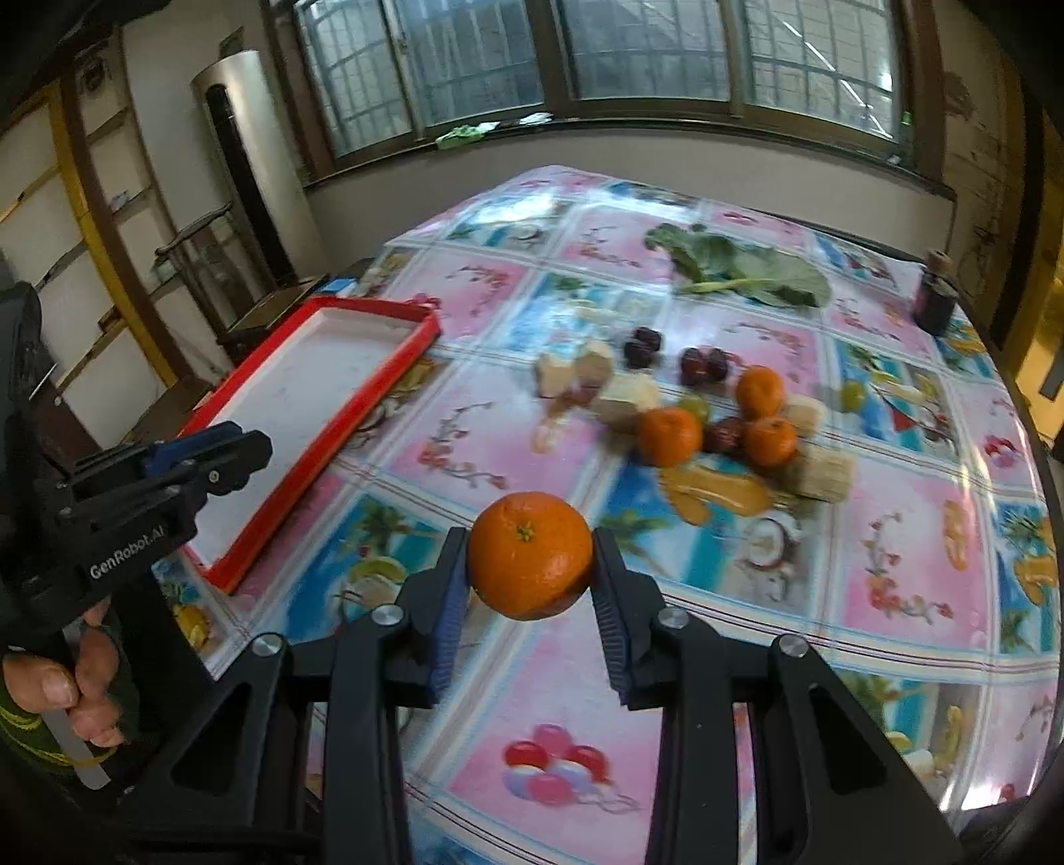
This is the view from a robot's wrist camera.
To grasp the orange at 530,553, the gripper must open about 3.4 cm.
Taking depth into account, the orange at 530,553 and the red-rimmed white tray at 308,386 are 34.3 cm apart.
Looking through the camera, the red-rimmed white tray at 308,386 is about 35.7 cm away.
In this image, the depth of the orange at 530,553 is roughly 10.1 cm.
